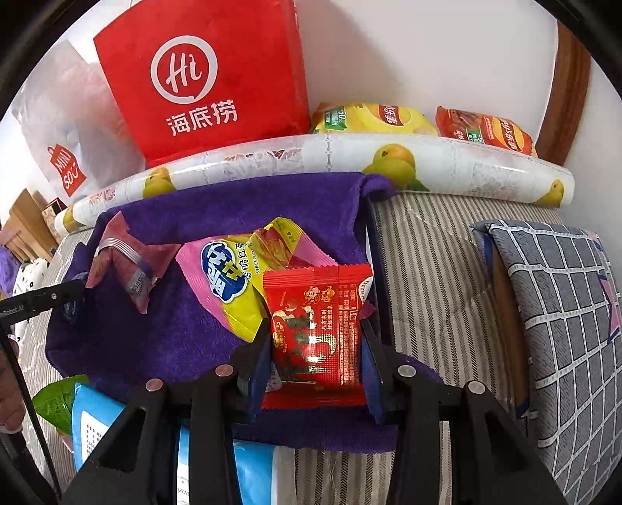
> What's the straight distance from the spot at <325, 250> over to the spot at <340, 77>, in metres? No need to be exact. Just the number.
0.26
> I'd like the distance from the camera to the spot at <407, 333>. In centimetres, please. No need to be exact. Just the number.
16
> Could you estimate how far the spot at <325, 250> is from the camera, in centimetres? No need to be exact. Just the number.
19
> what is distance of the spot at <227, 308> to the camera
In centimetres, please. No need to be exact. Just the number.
13
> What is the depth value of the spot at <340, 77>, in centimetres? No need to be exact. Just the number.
26
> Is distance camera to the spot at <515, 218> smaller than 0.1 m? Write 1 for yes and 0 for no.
0
